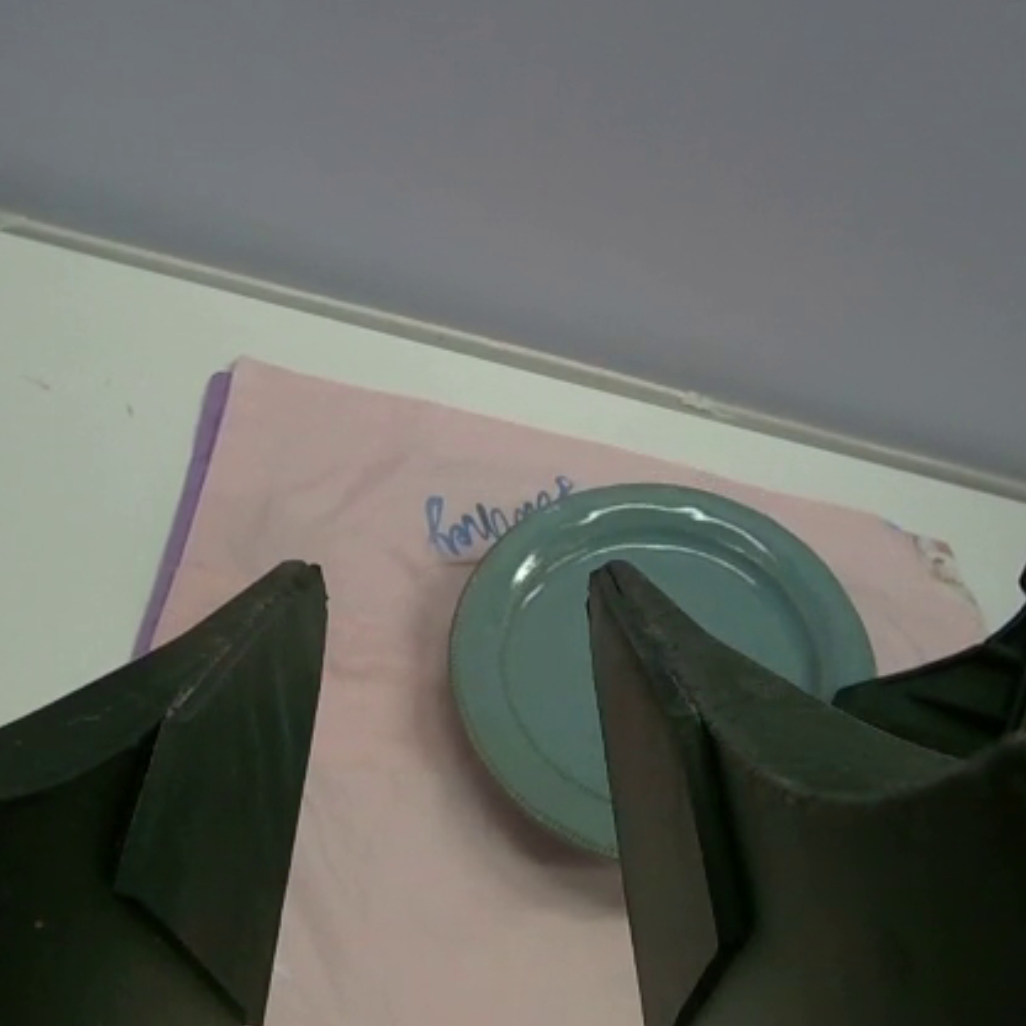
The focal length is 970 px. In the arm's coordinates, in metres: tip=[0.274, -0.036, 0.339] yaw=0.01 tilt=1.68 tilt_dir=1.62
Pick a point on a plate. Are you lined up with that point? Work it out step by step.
Plate: pixel (551, 664)
Spot straight below the gripper: below the image
Offset right in the image: about 0.147 m
Offset up in the image: about 0.218 m
Image right, in the arm's axes = (cos(yaw), sin(yaw)) = (cos(0.01), sin(0.01)) = (1.000, 0.010)
Image up, in the arm's axes = (-sin(yaw), cos(yaw)) = (-0.010, 1.000)
Move = offset right * image right + offset up * image up = 0.147 * (1.000, 0.010) + 0.218 * (-0.010, 1.000) = (0.145, 0.219) m
Target = tip + move = (0.274, -0.036) + (0.145, 0.219) = (0.419, 0.183) m
Distance to move = sqrt(0.145^2 + 0.219^2) = 0.263 m
Lined up (within 0.02 m)? 0.263 >= 0.02, so no
